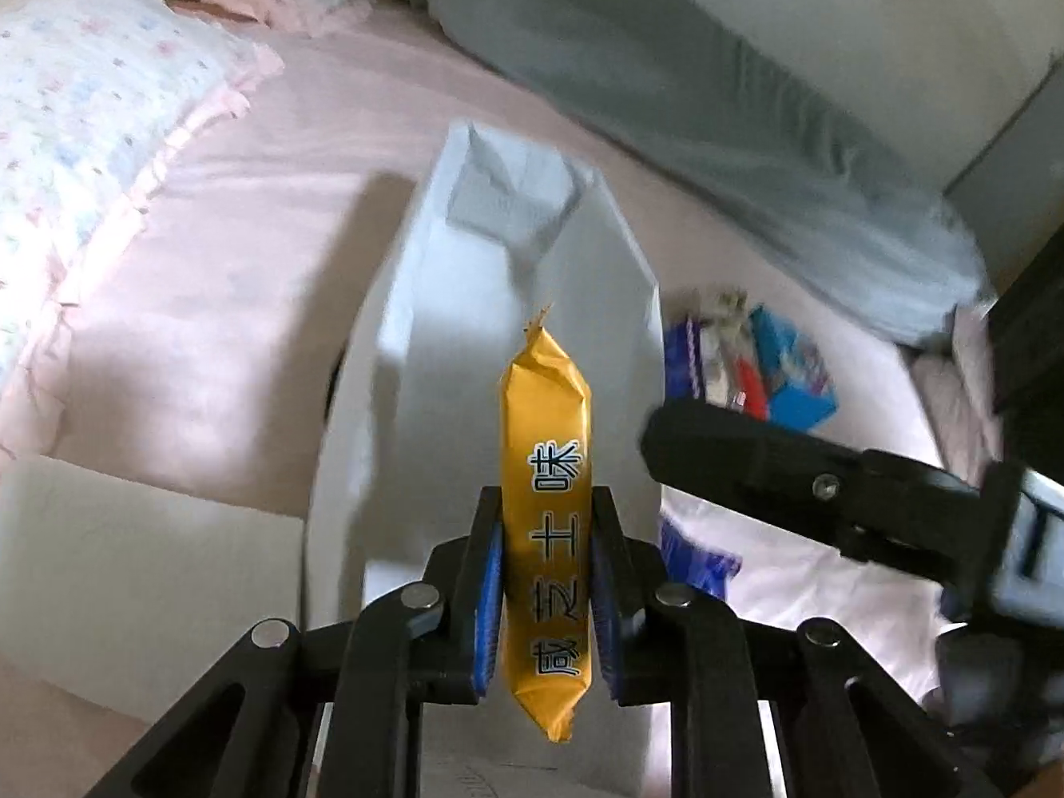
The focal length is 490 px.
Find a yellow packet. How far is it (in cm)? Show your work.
Pixel: (544, 392)
Endpoints: (504, 529), (590, 528)
Size in the image = sqrt((590 - 504)^2 + (529 - 528)^2) = 86 px
Actual size: about 1.9 cm
Distance = focal length * actual size / size in the image = 490 * 1.9 / 86 = 10.8 cm
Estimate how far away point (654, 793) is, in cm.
20.0
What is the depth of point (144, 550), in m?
0.133
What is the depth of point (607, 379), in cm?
25.9
